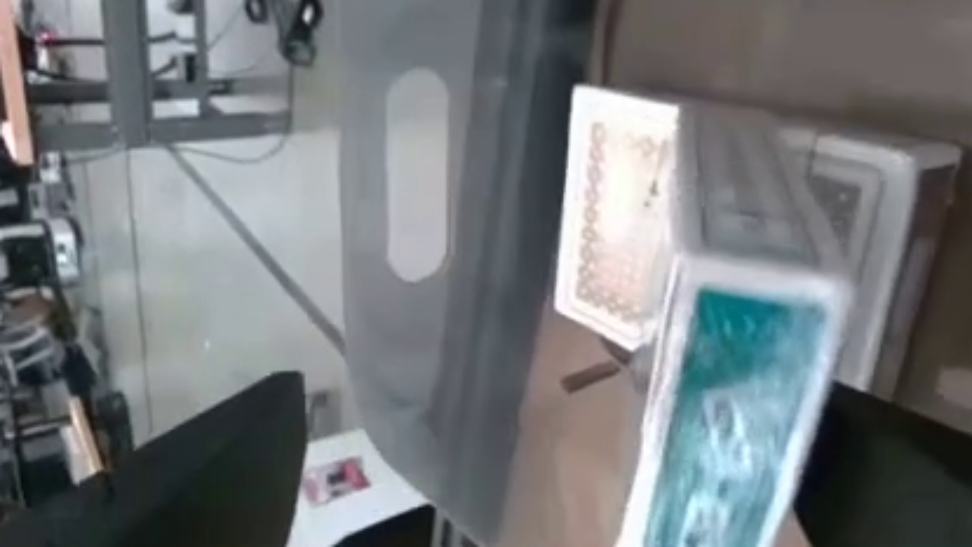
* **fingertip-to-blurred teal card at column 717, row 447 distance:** 34 millimetres
